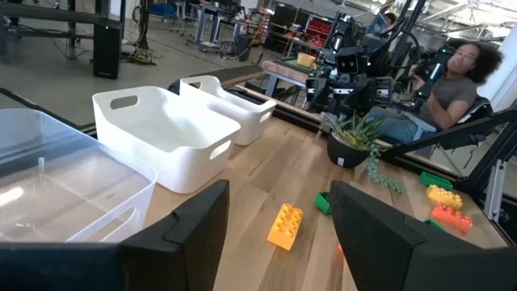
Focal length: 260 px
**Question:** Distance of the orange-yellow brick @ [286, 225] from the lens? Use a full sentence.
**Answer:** The distance between the camera and the orange-yellow brick @ [286, 225] comes out to 13 inches.

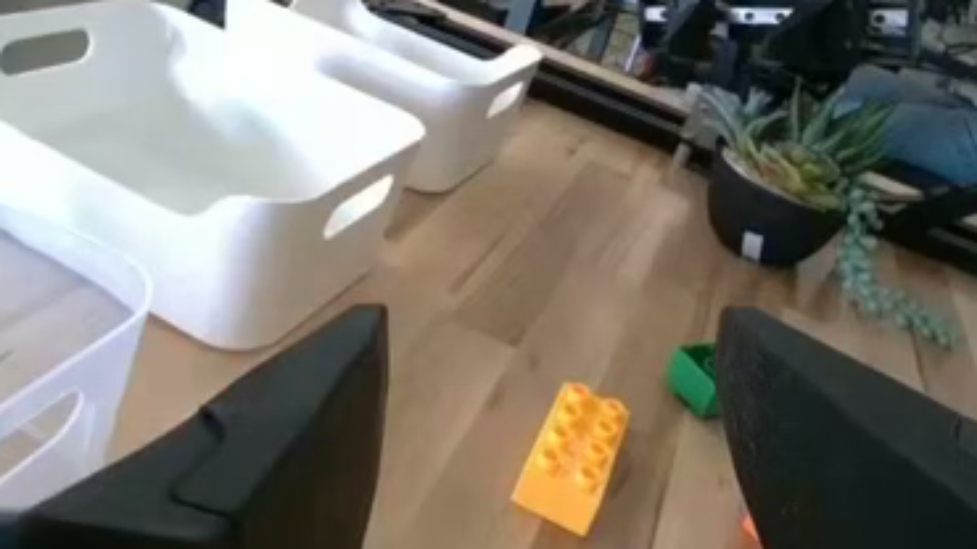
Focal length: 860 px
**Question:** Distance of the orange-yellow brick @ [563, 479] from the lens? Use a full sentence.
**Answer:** The distance between the camera and the orange-yellow brick @ [563, 479] comes out to 13 inches.

